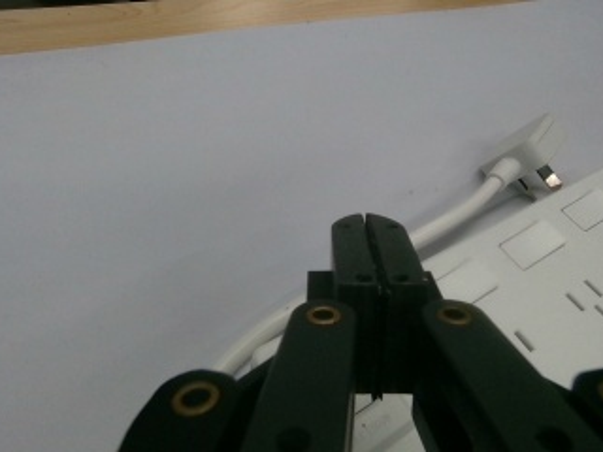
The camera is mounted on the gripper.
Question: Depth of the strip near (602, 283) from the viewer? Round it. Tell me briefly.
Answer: Somewhere near 16 cm.

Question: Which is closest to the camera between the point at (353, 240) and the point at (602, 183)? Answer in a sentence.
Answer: The point at (353, 240) is in front.

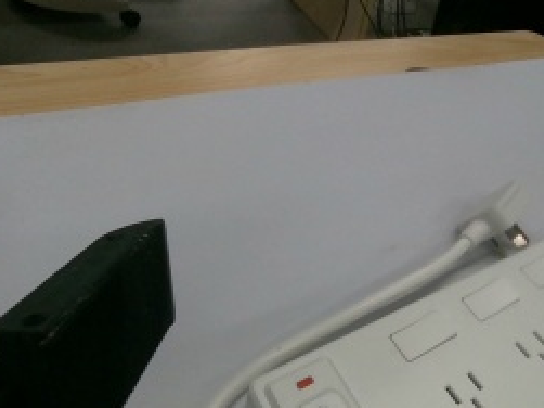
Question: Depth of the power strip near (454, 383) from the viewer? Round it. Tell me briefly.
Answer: Somewhere near 18 cm.

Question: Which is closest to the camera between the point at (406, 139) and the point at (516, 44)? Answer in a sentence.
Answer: The point at (406, 139) is in front.

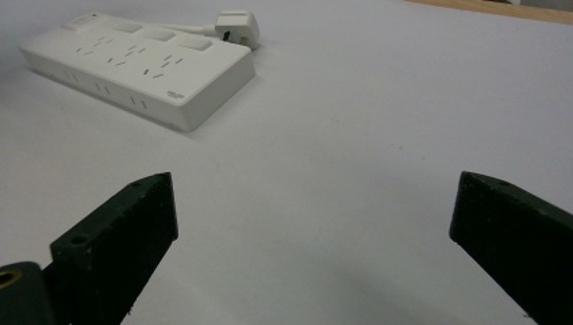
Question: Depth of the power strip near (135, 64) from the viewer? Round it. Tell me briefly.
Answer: Somewhere near 23 cm.

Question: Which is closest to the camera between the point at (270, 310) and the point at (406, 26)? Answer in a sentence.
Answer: The point at (270, 310) is in front.

